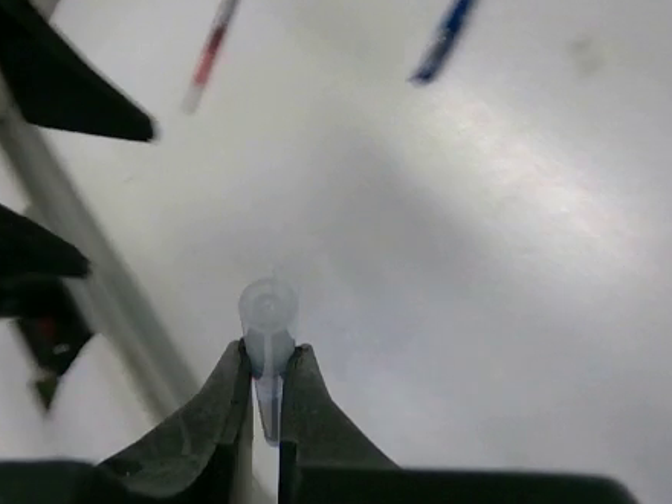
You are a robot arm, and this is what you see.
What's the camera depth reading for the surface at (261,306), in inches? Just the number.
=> 5.4
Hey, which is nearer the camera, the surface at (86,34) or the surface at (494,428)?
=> surface at (494,428)
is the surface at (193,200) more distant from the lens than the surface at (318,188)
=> Yes
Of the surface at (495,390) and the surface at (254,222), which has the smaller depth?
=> surface at (495,390)
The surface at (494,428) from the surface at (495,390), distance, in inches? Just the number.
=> 1.0
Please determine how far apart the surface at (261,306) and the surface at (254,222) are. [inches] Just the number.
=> 14.6
